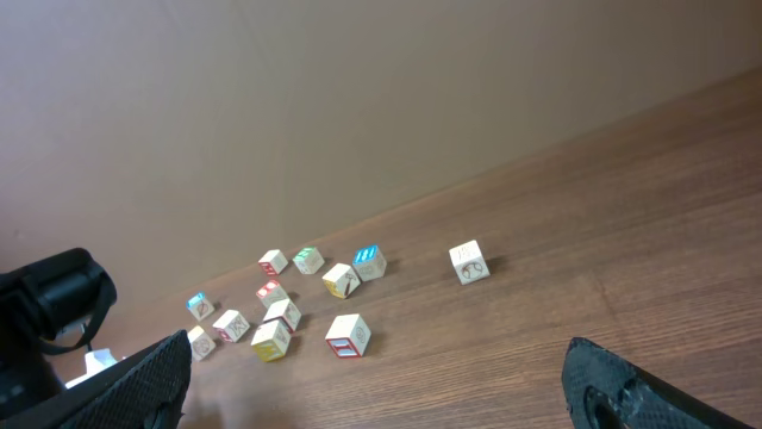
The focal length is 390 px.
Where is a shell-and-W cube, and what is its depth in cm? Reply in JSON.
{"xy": [342, 281], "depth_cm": 47.4}
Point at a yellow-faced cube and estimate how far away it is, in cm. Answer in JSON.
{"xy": [270, 340], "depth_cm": 42.3}
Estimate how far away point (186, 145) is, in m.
0.640
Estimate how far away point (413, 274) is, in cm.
45.4
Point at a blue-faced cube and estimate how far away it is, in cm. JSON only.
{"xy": [369, 262], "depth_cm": 47.4}
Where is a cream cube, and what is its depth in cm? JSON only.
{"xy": [348, 339], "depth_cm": 36.5}
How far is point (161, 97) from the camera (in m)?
0.607
